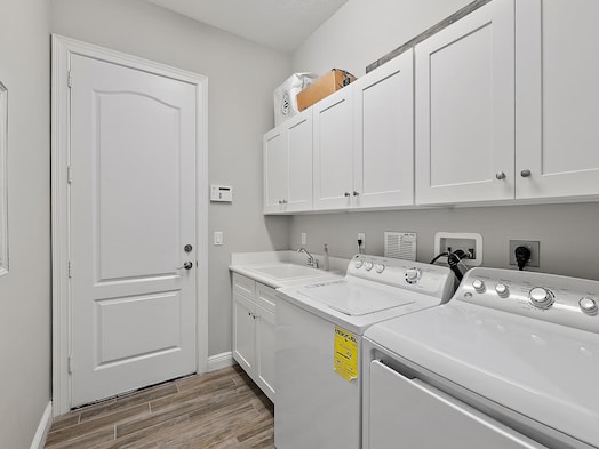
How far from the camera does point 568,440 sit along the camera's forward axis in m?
0.53

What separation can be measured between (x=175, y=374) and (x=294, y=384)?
1.40 meters

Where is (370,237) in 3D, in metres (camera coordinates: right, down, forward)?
(0.50, 0.09, 1.97)

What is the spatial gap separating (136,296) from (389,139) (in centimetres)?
205

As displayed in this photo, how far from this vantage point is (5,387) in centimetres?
115

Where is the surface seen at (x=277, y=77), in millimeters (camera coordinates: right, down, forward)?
(-207, -1432, 2858)

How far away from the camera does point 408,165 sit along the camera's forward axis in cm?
134

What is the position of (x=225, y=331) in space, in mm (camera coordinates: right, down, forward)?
(-637, 943, 2536)

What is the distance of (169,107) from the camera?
7.59 feet

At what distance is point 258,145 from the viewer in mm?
2733

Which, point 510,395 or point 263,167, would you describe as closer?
point 510,395

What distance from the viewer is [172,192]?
2299 mm

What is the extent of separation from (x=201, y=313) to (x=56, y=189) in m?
1.32

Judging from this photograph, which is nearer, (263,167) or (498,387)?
(498,387)

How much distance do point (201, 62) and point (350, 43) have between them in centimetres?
124

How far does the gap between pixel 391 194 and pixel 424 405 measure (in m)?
0.93

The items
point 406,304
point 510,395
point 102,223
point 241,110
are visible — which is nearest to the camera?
point 510,395

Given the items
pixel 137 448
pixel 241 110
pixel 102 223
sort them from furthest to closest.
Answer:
pixel 241 110, pixel 102 223, pixel 137 448

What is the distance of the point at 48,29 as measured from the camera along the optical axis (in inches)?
76.9

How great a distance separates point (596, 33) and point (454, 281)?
38.2 inches

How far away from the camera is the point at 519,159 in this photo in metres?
0.97

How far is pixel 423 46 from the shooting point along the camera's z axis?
4.20 feet

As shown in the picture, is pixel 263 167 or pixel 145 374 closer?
pixel 145 374
